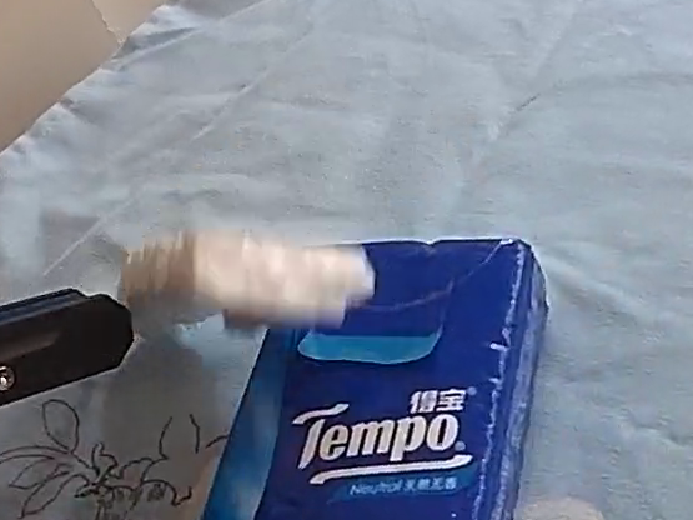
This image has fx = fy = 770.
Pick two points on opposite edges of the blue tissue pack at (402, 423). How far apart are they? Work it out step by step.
Actual span ≈ 5.3 cm
Edge pixels: (243, 398), (522, 443)
Apparent span = √((522 − 243)² + (443 − 398)²) = 283 px
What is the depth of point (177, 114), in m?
0.27
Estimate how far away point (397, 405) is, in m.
0.14
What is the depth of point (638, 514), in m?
0.14
